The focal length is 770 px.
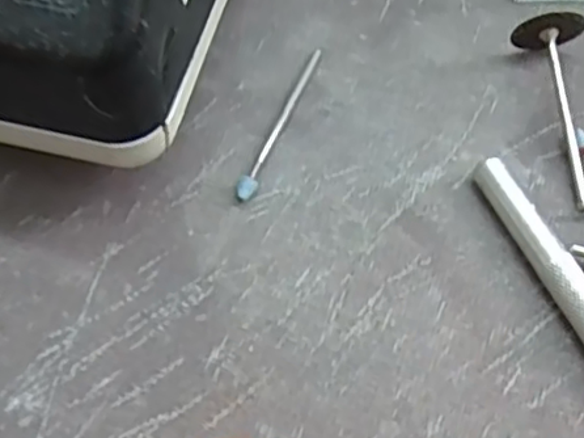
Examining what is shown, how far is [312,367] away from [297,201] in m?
0.038

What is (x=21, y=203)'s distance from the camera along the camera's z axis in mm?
175

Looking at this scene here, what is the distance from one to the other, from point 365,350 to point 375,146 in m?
0.050

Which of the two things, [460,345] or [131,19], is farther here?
[460,345]

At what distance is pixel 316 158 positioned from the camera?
0.590ft

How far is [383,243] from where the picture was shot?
0.561 feet

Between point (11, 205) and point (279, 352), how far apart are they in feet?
0.229

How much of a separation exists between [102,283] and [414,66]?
93 millimetres

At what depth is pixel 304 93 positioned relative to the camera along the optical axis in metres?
0.187

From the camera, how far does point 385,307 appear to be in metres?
0.164

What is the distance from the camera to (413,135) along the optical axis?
183 mm

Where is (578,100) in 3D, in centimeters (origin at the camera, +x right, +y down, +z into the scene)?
(7.0, -2.9, 18.8)

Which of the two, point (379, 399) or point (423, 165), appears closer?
point (379, 399)

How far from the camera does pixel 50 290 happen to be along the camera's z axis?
16.5 cm

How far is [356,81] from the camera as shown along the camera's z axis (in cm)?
19.0

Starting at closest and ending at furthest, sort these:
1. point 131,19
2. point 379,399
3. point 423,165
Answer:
point 131,19
point 379,399
point 423,165

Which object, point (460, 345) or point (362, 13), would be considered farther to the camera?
point (362, 13)

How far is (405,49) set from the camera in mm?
195

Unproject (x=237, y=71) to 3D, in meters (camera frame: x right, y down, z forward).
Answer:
(-0.014, -0.037, 0.191)

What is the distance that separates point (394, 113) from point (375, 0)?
36 millimetres

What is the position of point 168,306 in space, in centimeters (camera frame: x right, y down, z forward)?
(-2.6, 1.8, 16.4)

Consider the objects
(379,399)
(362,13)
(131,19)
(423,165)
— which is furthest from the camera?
(362,13)
